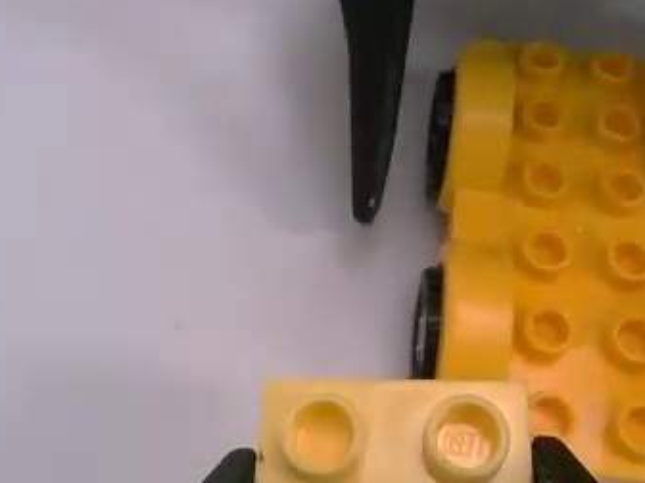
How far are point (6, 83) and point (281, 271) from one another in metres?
0.084

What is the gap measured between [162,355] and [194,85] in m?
0.069

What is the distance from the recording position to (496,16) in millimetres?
196

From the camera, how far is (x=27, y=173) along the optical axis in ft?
0.569

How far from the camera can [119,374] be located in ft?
0.497

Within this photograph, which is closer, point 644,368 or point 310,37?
point 644,368

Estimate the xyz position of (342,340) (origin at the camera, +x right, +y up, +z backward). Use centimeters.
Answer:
(0.4, -2.0, -15.4)

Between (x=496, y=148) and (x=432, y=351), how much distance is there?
4.4cm

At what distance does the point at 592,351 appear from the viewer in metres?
0.130

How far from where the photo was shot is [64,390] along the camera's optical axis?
150 millimetres

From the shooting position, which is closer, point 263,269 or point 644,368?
point 644,368

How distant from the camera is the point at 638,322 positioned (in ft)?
0.423

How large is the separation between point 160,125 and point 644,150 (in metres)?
0.109

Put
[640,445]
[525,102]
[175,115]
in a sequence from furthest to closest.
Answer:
[175,115] → [525,102] → [640,445]

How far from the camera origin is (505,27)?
194 millimetres

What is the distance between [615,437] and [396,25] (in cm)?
8.1

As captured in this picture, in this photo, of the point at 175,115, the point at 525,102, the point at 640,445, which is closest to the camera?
the point at 640,445

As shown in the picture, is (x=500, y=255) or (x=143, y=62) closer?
(x=500, y=255)

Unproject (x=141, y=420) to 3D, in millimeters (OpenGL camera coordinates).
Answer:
(-34, -34, -147)

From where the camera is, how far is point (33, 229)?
167mm

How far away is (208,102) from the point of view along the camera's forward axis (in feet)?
0.599

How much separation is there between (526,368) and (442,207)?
0.040 metres

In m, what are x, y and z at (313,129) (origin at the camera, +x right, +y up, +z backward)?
(-0.002, 0.027, -0.179)
